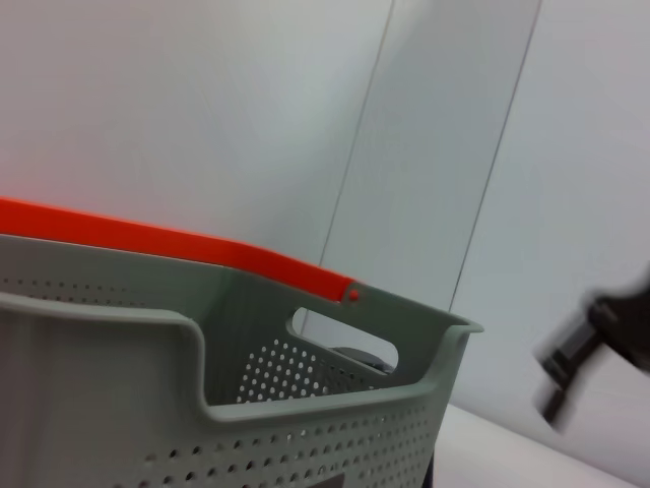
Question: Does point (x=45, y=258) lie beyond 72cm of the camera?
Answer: No

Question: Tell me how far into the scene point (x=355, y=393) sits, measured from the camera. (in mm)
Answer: 302mm

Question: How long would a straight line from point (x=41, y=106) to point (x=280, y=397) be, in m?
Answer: 0.290m

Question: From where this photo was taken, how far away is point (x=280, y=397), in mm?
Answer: 525mm

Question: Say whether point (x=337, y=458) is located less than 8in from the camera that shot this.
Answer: No

